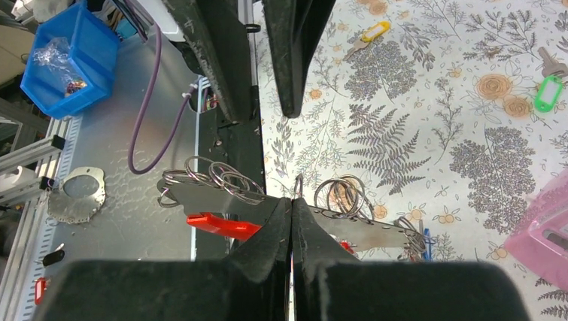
Prompt: quick check: point (129, 278) or point (244, 80) closer to cam?
Response: point (129, 278)

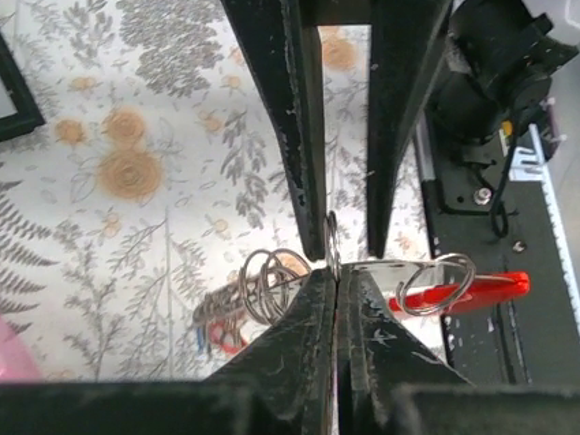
Prompt: quick check: point (493, 311) or point (115, 366) closer to cam?
Response: point (115, 366)

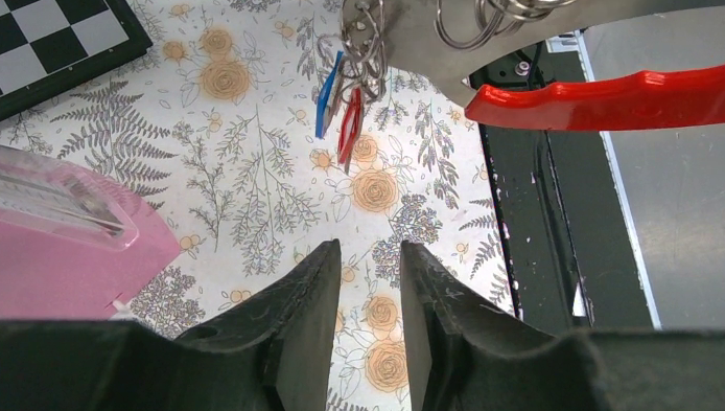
Prompt: quick check: point (68, 296) or point (484, 278) closer to cam?
Response: point (68, 296)

